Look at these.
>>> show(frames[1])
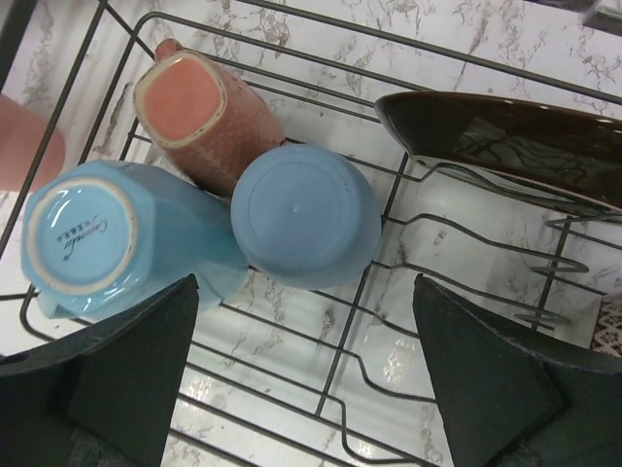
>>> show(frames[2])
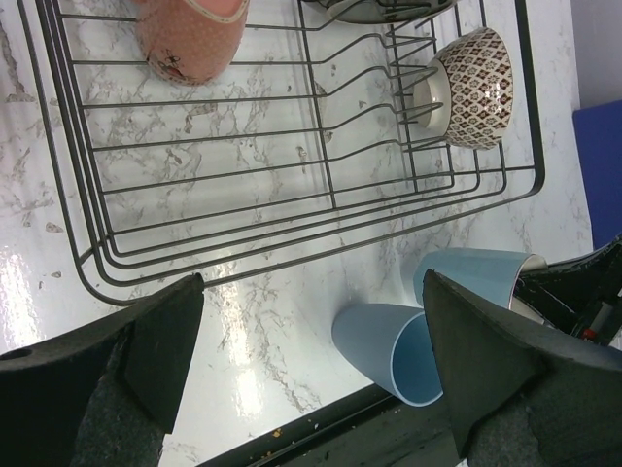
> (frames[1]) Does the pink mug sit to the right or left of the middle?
left
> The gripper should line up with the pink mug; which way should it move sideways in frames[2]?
left
